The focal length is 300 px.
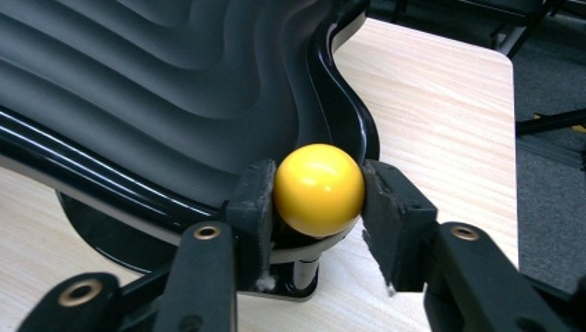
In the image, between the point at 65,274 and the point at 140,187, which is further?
the point at 65,274

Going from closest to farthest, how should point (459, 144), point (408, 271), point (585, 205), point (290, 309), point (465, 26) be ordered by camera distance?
1. point (408, 271)
2. point (290, 309)
3. point (459, 144)
4. point (585, 205)
5. point (465, 26)

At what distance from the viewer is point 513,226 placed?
250 mm

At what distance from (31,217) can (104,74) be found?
0.589 ft

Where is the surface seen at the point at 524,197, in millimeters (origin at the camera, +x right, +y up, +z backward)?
(803, -109, -1032)

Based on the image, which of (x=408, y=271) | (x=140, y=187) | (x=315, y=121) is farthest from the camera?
(x=315, y=121)

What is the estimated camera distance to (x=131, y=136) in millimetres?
124

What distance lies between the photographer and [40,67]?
121 millimetres

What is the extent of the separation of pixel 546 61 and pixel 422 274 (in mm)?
1949

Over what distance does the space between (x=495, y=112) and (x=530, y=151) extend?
107.2 centimetres

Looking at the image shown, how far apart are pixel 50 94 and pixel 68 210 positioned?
0.157 meters

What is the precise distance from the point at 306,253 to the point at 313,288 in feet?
0.320

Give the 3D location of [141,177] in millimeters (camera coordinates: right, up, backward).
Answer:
(-58, -5, -116)

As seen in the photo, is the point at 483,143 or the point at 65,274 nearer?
the point at 65,274

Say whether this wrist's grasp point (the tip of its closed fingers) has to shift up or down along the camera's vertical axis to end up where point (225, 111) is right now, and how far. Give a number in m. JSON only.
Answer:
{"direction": "up", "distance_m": 0.034}

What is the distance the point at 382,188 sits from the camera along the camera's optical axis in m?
0.084

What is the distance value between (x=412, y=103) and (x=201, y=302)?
331 millimetres

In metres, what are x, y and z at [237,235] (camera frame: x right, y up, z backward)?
(-0.014, -0.017, -0.073)

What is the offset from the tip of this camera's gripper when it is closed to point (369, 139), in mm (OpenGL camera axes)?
(29, 19, -33)

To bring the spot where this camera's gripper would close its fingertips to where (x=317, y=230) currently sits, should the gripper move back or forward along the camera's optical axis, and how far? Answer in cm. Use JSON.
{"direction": "back", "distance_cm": 1.9}

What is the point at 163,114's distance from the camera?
0.135 meters

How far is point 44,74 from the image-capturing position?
12.0cm

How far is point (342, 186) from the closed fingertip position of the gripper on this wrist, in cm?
2.2

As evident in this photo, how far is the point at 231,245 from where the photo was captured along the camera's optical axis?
0.065 meters

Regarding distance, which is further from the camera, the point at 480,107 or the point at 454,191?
the point at 480,107

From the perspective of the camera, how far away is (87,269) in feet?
0.701

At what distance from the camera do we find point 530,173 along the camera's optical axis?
1.090 meters
